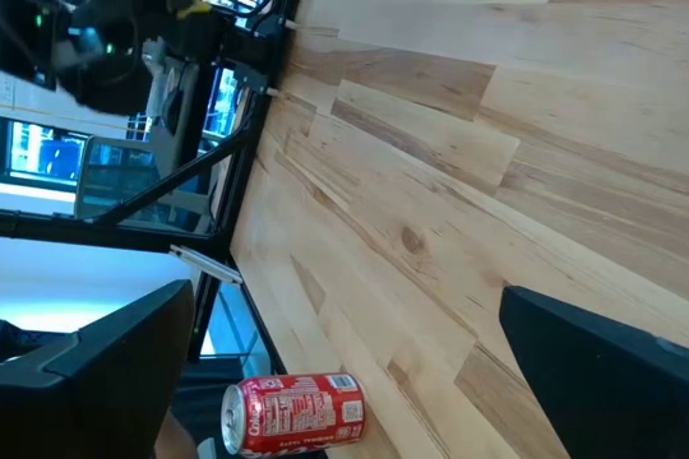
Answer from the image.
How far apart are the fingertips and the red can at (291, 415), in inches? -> 11
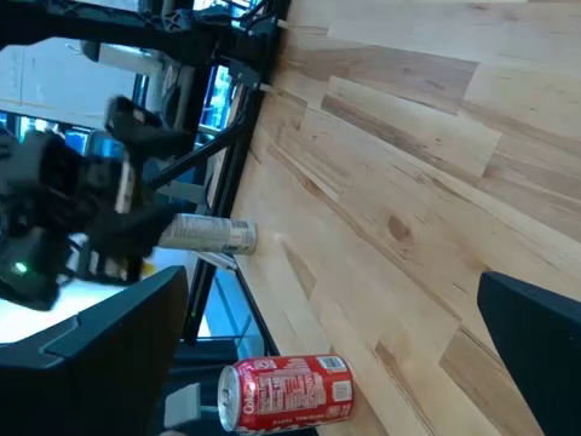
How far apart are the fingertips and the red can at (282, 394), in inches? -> 11
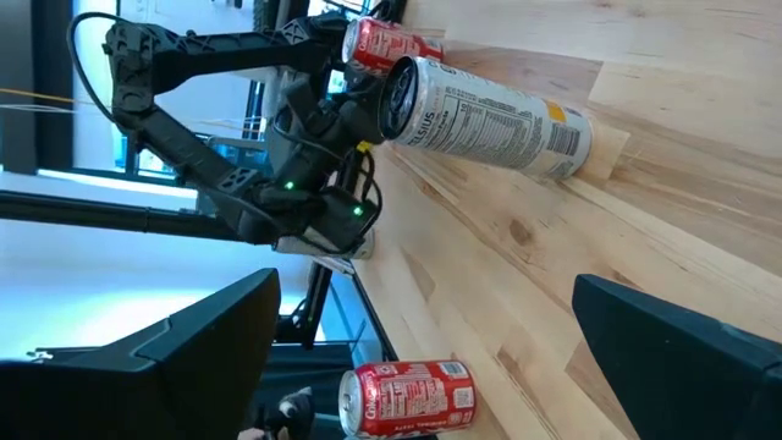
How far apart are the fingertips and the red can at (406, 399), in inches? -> 11
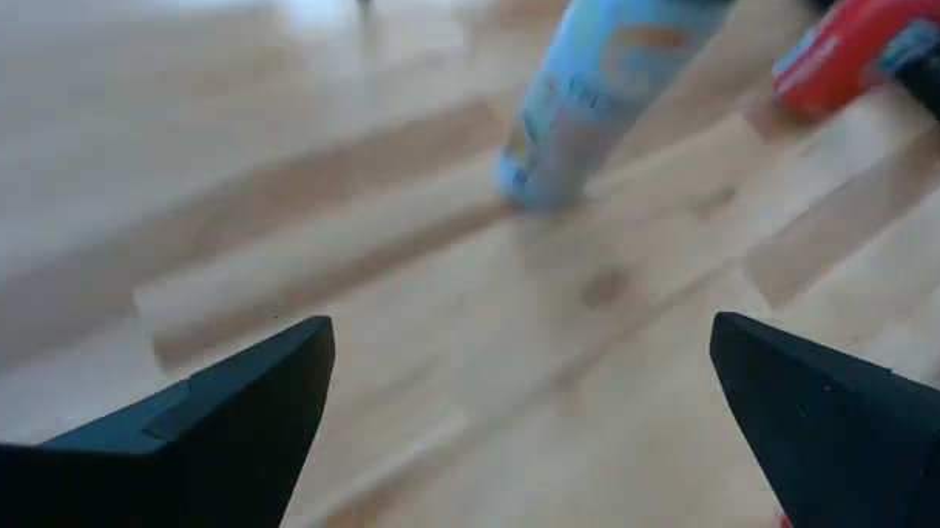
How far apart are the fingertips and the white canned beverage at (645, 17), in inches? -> 5
